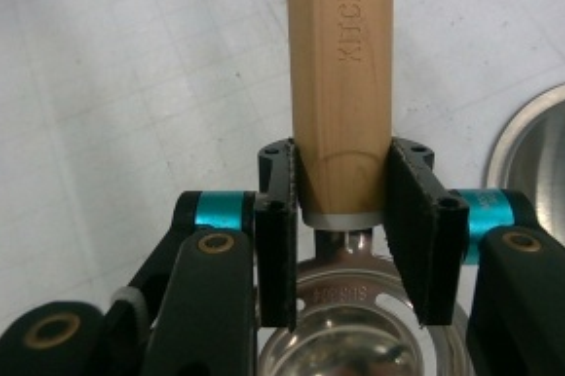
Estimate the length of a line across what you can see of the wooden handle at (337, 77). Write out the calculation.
Actual size ≈ 1.9 cm
Opposite edges: (293, 77), (390, 77)
Size in the image = 390 − 293 = 97 px
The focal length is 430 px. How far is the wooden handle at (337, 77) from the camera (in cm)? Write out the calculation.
Depth = focal length × actual size / size in the image = 430 × 1.9 / 97 = 8.4 cm
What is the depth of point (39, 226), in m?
0.187
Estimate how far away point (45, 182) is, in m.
0.194
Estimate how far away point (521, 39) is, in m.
0.221
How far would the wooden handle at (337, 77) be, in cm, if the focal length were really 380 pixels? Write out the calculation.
Depth = focal length × actual size / size in the image = 380 × 1.9 / 97 = 7.4 cm
